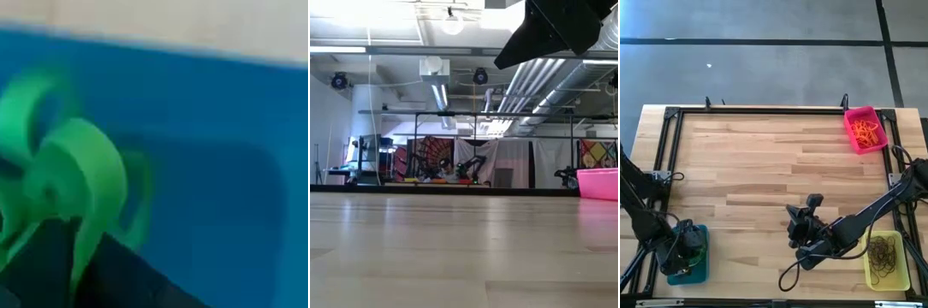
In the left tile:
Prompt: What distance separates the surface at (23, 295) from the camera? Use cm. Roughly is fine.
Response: The camera is 7 centimetres from the surface at (23, 295).

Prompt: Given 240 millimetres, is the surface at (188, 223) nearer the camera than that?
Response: Yes

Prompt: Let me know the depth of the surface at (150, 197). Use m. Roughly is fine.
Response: It's roughly 0.15 metres from the lens.

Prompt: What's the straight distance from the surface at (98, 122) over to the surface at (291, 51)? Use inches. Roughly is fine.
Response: It's about 3 inches.

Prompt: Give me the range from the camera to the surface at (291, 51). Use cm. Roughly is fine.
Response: 18 centimetres or so.

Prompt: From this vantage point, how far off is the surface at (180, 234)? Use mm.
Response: It's about 159 millimetres away.

